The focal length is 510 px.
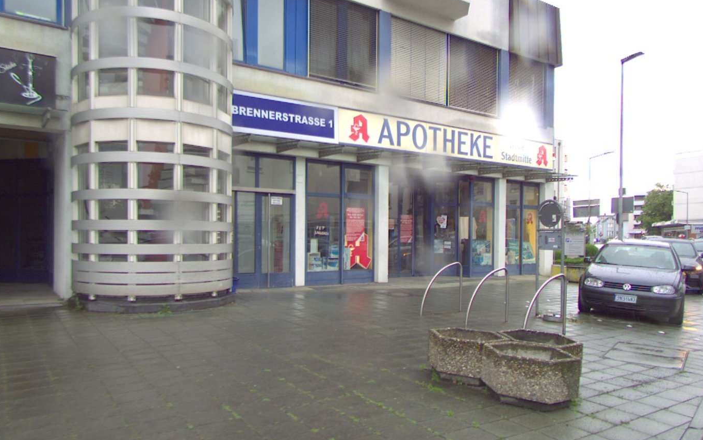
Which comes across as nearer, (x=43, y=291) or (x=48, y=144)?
(x=43, y=291)

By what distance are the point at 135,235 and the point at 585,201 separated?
4661 cm

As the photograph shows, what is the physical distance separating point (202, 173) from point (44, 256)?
6.11 metres

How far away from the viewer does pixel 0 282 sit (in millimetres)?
12325

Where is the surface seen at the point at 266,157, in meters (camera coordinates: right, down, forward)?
(-2.05, -1.46, 12.31)

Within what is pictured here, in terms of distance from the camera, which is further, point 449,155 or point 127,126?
point 449,155

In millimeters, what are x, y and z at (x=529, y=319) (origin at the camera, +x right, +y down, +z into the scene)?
(2957, 1612, 8738)

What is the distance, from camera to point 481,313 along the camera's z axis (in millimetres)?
9156

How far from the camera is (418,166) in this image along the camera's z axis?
48.2 ft

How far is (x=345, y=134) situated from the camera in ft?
41.9

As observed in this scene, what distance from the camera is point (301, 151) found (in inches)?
479

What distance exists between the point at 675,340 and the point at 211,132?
7.87 meters

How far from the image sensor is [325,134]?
12.4m

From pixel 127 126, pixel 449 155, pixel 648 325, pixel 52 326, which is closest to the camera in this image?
pixel 52 326

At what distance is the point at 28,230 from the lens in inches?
676

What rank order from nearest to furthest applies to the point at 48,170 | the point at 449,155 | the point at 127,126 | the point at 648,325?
the point at 127,126 → the point at 648,325 → the point at 48,170 → the point at 449,155

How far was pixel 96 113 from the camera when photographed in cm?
811

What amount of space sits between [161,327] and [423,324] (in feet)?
13.5

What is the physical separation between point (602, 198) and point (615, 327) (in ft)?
139

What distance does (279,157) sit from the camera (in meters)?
12.3

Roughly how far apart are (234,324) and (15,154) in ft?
30.6

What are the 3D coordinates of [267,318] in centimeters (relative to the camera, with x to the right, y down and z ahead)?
(-130, 146, 776)

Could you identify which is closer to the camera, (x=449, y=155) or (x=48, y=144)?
(x=48, y=144)
